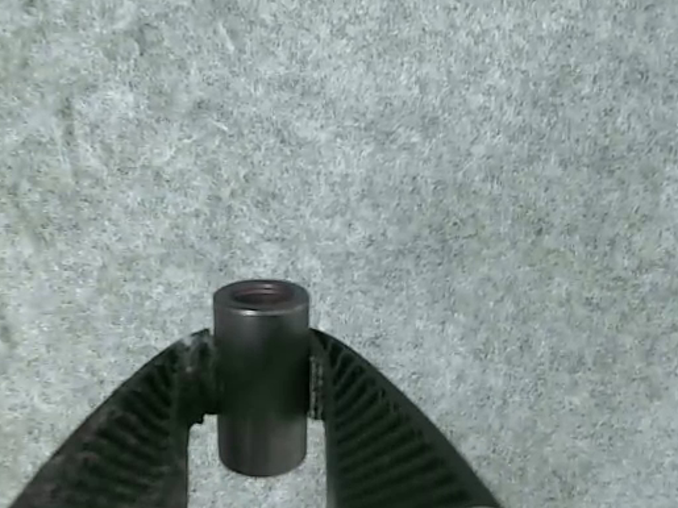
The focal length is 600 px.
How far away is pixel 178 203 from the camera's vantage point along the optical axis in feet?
0.657

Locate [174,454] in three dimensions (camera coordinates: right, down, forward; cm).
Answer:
(-2.6, 3.2, 9.4)

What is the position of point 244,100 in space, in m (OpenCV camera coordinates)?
(-0.032, -0.052, 0.200)

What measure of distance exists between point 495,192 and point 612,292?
0.064m

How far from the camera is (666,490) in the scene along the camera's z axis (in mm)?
258

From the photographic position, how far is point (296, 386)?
0.416 ft

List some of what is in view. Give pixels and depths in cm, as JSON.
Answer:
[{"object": "black sleeve", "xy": [262, 402], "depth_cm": 12.4}]

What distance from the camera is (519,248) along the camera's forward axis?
0.751 ft

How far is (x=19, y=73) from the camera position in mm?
184

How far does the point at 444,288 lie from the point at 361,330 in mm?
35

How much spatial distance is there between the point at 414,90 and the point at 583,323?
4.42 inches

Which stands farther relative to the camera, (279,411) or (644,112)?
(644,112)

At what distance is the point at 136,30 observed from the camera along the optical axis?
190 mm

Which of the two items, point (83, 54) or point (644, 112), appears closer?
point (83, 54)

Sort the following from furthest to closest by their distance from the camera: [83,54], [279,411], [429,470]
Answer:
[83,54], [279,411], [429,470]

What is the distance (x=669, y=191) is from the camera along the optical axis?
239 millimetres

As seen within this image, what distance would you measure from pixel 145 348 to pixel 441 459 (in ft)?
0.455

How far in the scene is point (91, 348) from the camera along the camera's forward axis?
0.201m
